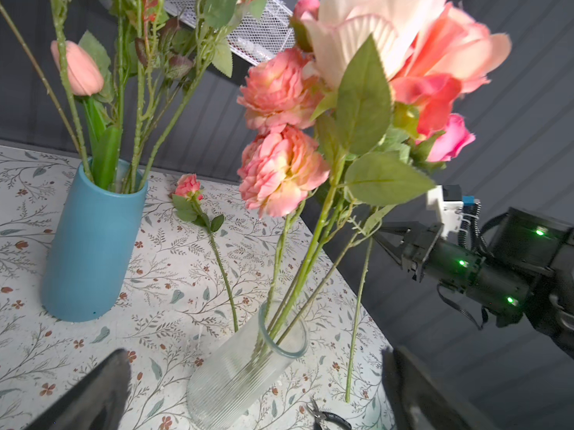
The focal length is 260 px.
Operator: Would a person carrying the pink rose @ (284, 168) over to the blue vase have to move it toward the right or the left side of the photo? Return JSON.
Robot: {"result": "left"}
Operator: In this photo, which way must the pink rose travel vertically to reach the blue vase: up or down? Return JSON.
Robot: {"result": "down"}
